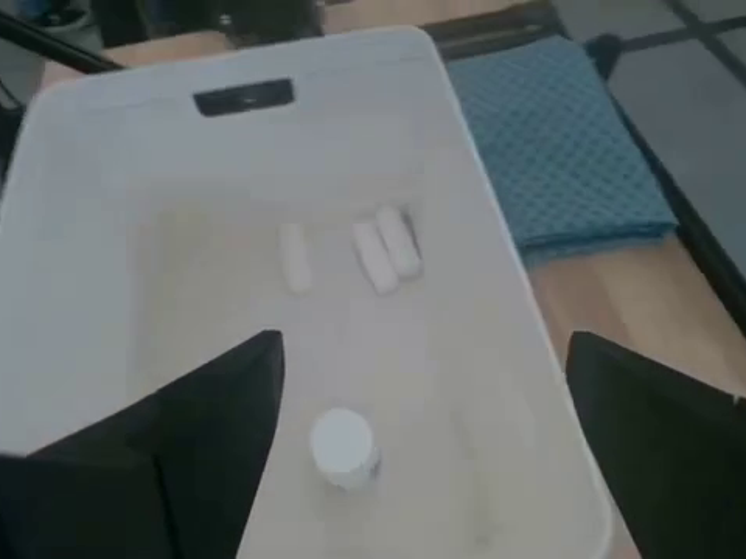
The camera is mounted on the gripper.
Query: Determine the vertical component, in the gripper camera image, of the bottle's offset from the gripper's pointing line.
Result: Down 17.1 centimeters
Query: Along the approach axis, how far is the bottle ahead of the jaws?
Result: 18.5 centimeters
Query: How far across, left or right, is the bottle from the jaws?
Result: Left 3.2 centimeters
